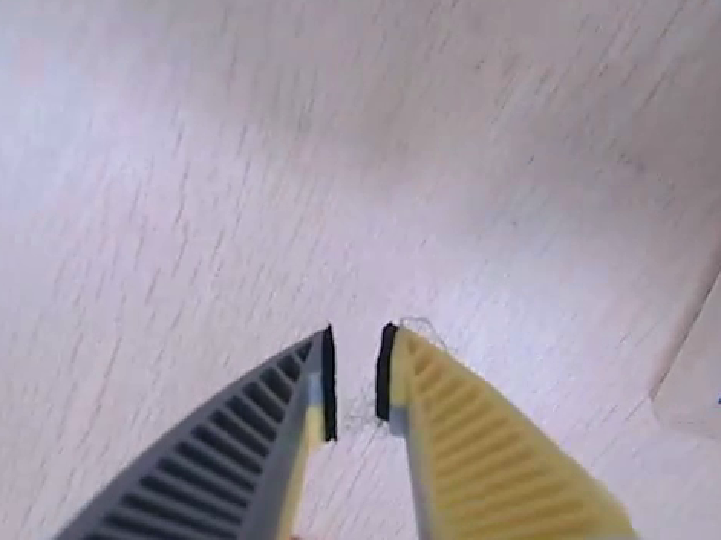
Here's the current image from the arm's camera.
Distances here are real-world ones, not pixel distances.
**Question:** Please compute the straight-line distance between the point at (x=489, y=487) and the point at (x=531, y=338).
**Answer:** 3.0in.

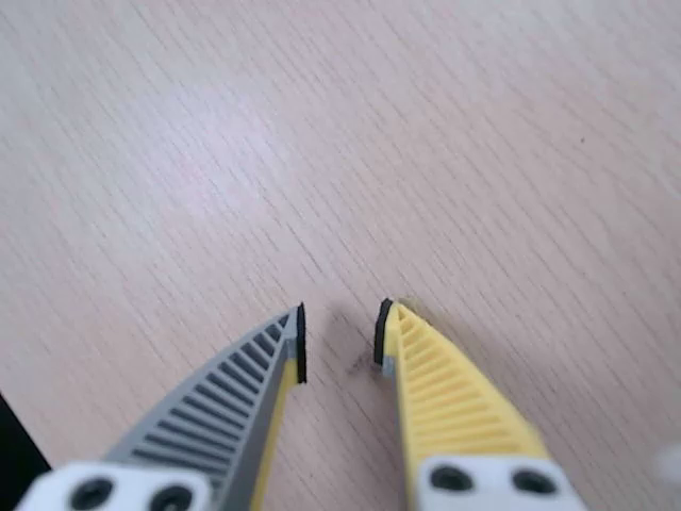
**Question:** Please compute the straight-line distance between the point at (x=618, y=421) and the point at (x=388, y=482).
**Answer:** 2.4in.

